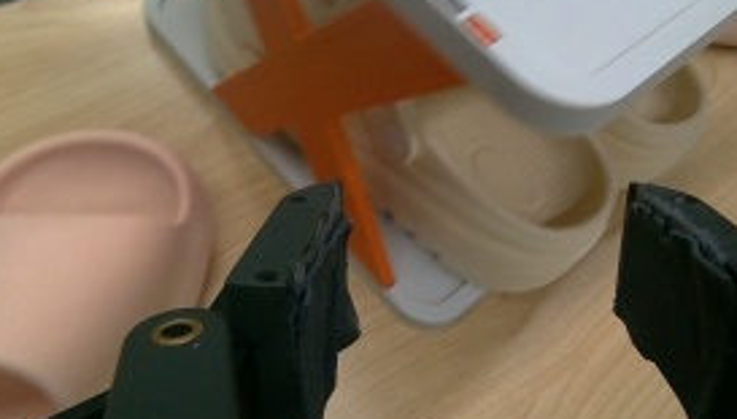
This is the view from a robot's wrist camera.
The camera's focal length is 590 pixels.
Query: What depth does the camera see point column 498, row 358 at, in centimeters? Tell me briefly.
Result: From where the picture was taken, point column 498, row 358 is about 28.0 cm away.
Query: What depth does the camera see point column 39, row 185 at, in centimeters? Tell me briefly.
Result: From where the picture was taken, point column 39, row 185 is about 26.3 cm away.
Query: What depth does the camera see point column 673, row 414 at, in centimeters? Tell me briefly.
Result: From where the picture was taken, point column 673, row 414 is about 27.4 cm away.
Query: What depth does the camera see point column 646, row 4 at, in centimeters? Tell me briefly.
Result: From where the picture was taken, point column 646, row 4 is about 15.9 cm away.
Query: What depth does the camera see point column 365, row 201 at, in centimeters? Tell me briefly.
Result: From where the picture was taken, point column 365, row 201 is about 25.5 cm away.
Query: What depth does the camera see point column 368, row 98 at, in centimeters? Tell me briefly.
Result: From where the picture was taken, point column 368, row 98 is about 20.2 cm away.
